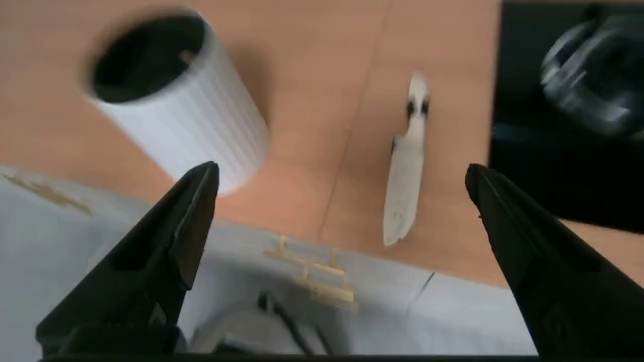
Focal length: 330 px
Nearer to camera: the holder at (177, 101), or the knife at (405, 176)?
The holder
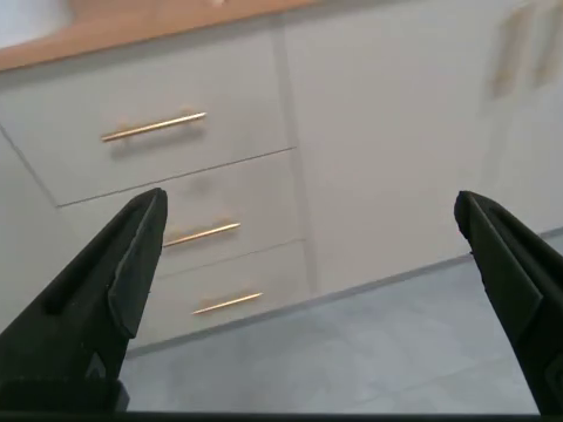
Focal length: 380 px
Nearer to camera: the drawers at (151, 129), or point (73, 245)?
The drawers at (151, 129)
